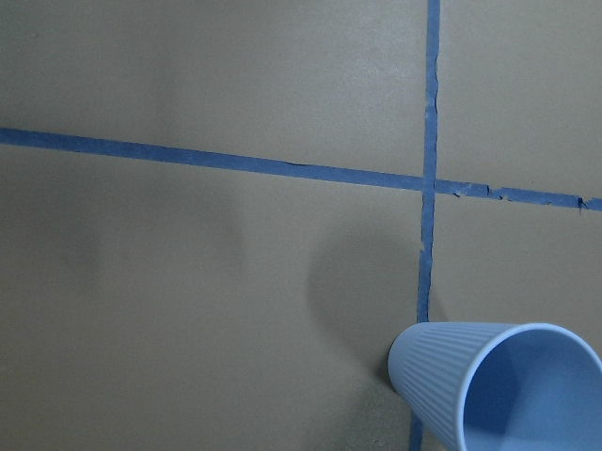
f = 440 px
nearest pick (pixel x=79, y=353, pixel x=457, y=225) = Pixel x=79, y=353
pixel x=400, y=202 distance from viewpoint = 31cm
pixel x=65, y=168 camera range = 27cm
